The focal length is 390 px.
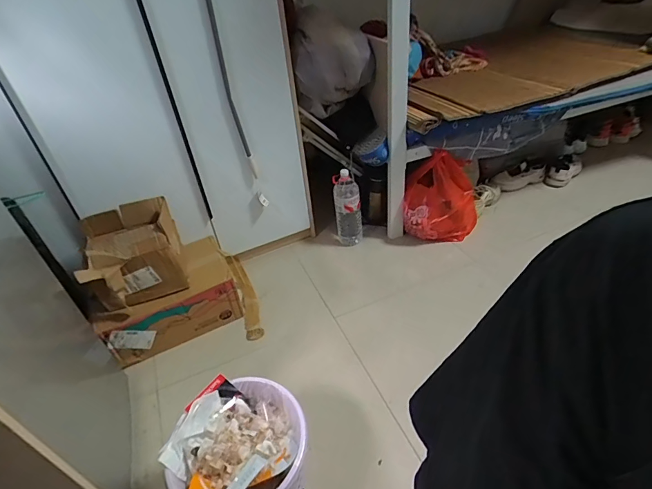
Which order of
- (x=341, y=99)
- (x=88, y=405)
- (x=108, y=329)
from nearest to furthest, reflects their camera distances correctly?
(x=88, y=405) < (x=108, y=329) < (x=341, y=99)

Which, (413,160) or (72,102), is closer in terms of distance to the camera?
(72,102)

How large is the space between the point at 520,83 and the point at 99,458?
6.963 ft

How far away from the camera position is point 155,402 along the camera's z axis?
1180 millimetres

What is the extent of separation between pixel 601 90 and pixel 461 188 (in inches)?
33.51

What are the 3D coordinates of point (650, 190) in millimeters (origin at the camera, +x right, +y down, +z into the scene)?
(1848, -305, 2229)

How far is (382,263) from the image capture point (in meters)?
1.62

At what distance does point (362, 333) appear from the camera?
1.33 metres

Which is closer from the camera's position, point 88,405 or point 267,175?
point 88,405

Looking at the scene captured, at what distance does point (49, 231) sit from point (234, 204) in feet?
1.90

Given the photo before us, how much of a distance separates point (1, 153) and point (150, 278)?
0.50 meters

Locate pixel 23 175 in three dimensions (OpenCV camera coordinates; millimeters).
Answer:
(-842, -192, 1090)

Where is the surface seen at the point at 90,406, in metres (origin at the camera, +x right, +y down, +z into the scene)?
(-0.632, 0.434, 1.049)

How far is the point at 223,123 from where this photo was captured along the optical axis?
1.27m

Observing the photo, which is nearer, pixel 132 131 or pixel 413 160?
pixel 132 131

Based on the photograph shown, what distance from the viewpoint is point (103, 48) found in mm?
1041

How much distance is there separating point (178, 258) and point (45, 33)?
2.188 ft

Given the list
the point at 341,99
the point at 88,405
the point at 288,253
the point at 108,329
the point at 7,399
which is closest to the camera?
the point at 7,399

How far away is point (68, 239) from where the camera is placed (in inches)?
47.63

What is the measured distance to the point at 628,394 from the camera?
176 mm

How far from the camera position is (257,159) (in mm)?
1438

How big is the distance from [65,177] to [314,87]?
82.7 cm

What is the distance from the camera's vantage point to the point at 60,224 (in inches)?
46.63
